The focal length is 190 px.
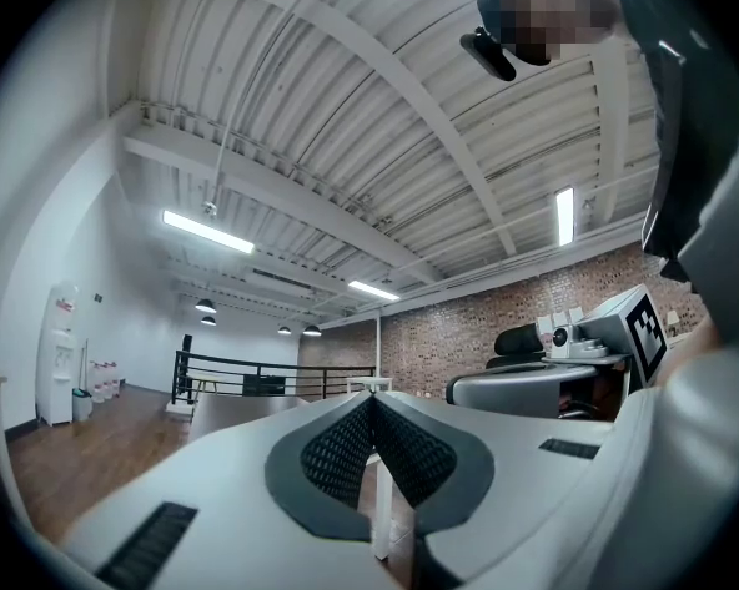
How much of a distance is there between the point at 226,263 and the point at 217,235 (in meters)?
2.465

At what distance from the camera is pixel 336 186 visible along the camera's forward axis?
6.995 feet

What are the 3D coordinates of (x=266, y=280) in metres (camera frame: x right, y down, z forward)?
(-2.306, -0.333, 3.916)

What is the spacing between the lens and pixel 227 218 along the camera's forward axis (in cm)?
251.5

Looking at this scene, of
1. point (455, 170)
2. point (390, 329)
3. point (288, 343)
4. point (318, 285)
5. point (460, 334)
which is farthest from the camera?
point (288, 343)

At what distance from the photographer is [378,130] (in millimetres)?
1470

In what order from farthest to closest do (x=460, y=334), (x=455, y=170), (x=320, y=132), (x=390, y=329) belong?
1. (x=390, y=329)
2. (x=460, y=334)
3. (x=455, y=170)
4. (x=320, y=132)

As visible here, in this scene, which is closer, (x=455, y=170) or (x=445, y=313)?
(x=455, y=170)

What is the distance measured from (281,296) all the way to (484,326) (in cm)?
540.4

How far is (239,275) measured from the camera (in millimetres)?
4447

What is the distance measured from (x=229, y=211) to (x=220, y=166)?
1.336 meters

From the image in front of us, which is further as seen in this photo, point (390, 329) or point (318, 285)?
point (390, 329)

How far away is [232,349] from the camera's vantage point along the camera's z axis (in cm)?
516.2

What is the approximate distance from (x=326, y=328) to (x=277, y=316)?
1.829 meters

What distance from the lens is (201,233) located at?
1.844 m

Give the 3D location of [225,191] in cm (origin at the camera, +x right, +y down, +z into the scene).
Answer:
(-196.7, -140.6, 200.1)

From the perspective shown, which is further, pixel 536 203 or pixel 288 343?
pixel 288 343

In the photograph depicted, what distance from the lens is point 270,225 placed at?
9.040 ft

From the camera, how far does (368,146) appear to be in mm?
1643

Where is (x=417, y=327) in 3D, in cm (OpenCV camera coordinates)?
(121.0, 82.2, 462.1)

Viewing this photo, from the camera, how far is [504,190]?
1.956 metres

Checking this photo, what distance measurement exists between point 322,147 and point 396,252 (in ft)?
6.434

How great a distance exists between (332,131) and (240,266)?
12.646ft
